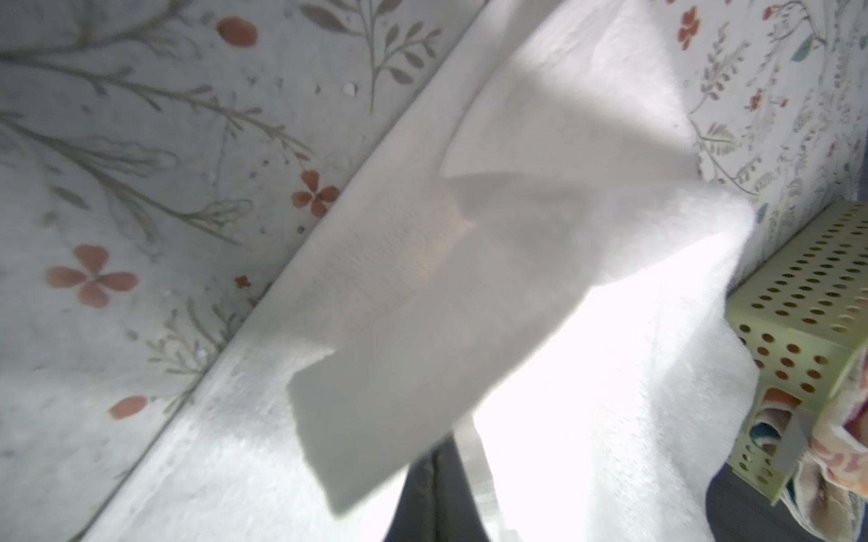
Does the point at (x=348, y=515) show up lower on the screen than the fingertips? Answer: yes
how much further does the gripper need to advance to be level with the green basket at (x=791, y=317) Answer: 14.6 cm
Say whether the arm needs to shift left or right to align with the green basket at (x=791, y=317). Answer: right
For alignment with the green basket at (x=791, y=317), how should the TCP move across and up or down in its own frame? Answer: right 30.2 cm / down 5.8 cm
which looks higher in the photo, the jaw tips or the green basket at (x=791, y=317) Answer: the green basket at (x=791, y=317)
